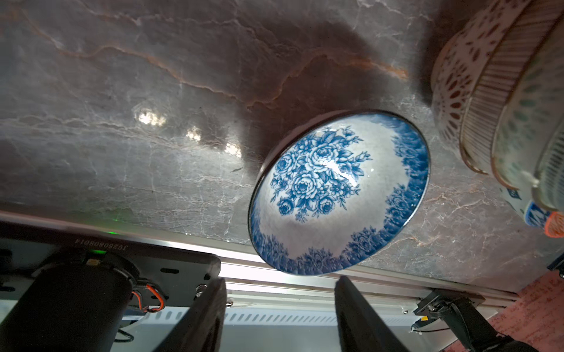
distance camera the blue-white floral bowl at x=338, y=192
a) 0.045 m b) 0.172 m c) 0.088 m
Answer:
b)
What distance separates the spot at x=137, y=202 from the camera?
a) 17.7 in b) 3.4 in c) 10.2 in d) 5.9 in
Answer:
d)
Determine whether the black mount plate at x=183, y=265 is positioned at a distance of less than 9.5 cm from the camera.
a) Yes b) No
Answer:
b)
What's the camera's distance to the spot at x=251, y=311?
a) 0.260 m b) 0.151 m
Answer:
a)
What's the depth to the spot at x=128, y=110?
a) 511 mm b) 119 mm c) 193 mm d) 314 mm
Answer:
b)
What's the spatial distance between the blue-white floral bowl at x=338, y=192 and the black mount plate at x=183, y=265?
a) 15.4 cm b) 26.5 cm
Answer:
a)
